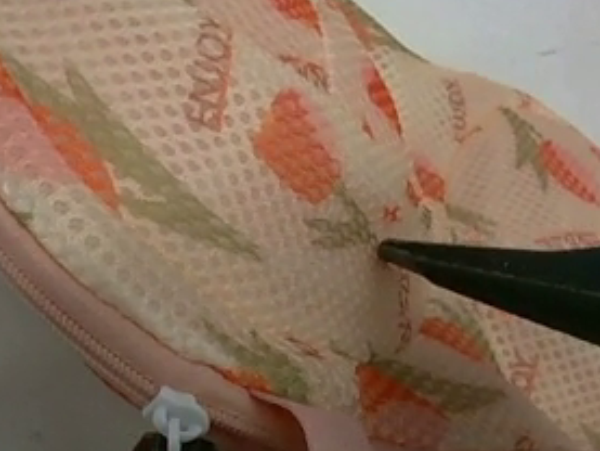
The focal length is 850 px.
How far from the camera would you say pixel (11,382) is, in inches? roughly 8 in
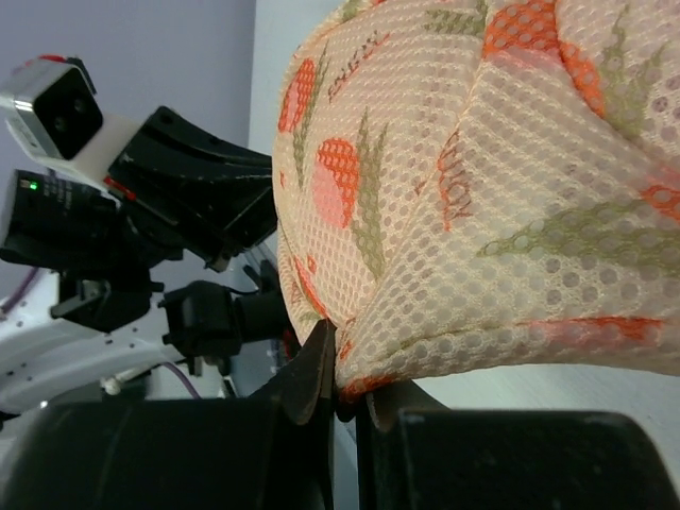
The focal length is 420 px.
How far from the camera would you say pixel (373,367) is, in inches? roughly 3 in
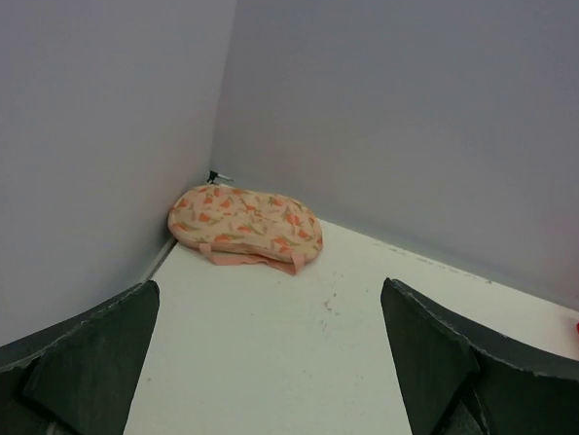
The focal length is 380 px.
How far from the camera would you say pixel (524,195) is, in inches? roughly 29 in
